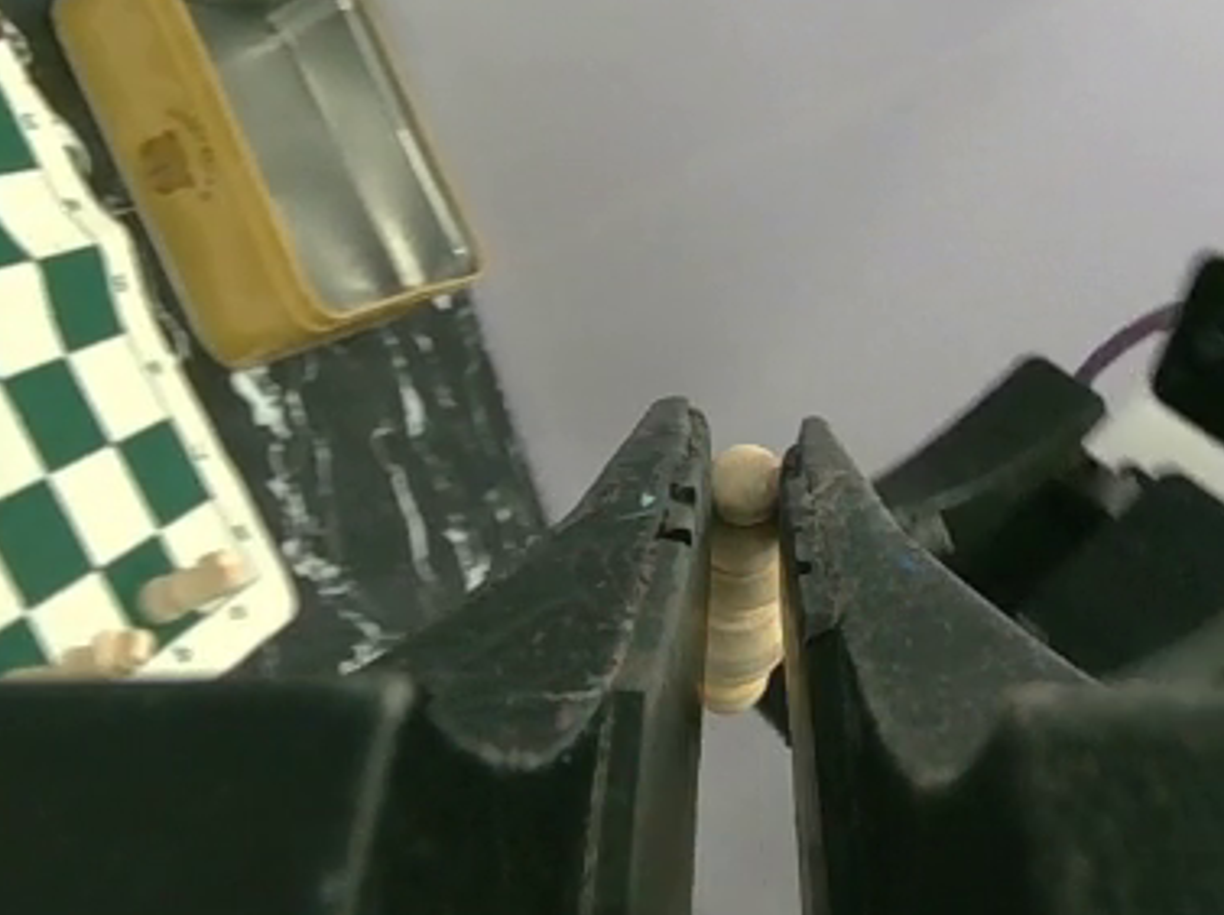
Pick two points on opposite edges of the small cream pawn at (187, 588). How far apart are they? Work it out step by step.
Actual size ≈ 3.9 cm
Edge pixels: (145, 609), (245, 562)
Size in the image = √((245 − 145)² + (609 − 562)²) = 110 px
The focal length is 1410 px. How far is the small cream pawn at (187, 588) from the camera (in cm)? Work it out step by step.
Depth = focal length × actual size ÷ size in the image = 1410 × 3.9 ÷ 110 = 50.0 cm
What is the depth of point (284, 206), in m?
0.698
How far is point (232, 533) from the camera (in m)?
0.563
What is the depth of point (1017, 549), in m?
0.309
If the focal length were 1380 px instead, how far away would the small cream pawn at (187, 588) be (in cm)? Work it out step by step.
Depth = focal length × actual size ÷ size in the image = 1380 × 3.9 ÷ 110 = 48.9 cm
